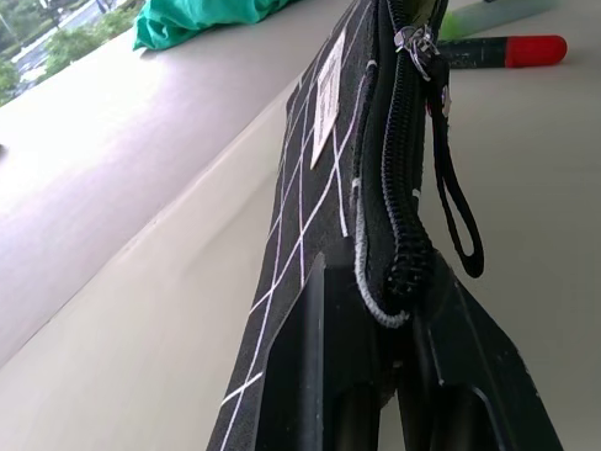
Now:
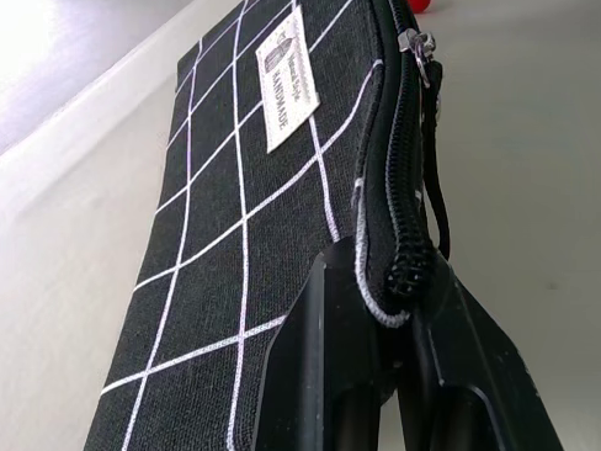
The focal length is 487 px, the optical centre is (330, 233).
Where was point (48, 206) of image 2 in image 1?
[208, 264]
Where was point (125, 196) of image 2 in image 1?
hidden
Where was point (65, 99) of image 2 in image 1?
[208, 158]
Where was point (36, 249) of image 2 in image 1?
[202, 307]
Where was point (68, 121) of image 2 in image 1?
[214, 180]
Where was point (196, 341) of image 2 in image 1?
hidden
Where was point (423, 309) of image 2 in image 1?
on the gripper
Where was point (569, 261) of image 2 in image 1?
out of view
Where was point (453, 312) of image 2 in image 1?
on the gripper
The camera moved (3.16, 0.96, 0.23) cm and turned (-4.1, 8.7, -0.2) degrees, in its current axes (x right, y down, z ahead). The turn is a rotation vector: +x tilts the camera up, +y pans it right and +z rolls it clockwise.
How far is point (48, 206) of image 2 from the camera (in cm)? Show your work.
Same point in image 1: (208, 264)
Lens distortion: small
With the camera's turn undone = (208, 264) rotated by (4.1, -8.7, 0.2) degrees = (126, 229)
Shift in x = 126 - 48 = 78 px
Pixels from centre = 126 - 330 = -204 px
Depth = (focal length × move right - pixels from centre × move ahead) / shift = (487 × 3.16 - (-204) × 0.23) / 78 = (1538.92 - (-46.92)) / 78 = 1585.84 / 78 = 20.3 cm
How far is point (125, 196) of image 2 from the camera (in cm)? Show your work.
Same point in image 1: hidden, so can't triangulate
Depth ≈ 19.6 cm
